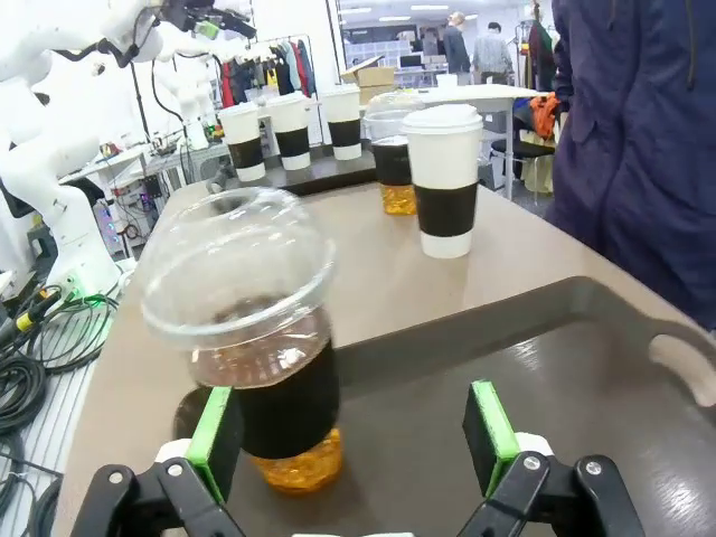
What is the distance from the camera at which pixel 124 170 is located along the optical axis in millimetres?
2210

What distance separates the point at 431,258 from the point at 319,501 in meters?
0.318

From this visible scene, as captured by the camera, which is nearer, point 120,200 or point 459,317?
point 459,317

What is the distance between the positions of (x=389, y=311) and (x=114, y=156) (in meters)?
2.423

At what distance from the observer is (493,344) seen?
331 millimetres

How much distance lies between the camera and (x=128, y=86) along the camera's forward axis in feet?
7.120

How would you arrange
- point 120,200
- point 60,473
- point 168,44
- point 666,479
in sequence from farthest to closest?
1. point 120,200
2. point 168,44
3. point 60,473
4. point 666,479

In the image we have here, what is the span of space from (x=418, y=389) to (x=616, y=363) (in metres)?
0.170

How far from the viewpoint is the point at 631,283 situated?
377mm

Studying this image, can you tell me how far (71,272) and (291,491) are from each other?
795 mm

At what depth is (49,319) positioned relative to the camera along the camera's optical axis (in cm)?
69.0

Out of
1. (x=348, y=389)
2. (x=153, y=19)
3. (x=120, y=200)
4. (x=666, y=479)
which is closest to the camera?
(x=666, y=479)

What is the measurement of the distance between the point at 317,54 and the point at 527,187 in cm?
323.4

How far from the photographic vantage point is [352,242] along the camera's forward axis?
0.543 meters

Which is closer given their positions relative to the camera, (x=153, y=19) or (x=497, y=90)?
(x=153, y=19)

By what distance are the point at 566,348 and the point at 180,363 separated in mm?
356

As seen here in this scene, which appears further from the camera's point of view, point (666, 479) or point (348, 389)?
point (348, 389)

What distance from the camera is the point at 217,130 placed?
2.511m

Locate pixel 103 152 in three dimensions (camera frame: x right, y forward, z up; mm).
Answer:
(-1536, 2019, 759)

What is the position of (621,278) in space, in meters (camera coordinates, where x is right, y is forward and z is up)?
(0.295, 0.389, 0.001)

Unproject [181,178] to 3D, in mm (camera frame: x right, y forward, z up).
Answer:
(-1142, 2393, 648)

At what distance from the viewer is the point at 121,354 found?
383 mm

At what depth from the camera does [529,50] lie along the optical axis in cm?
386.5
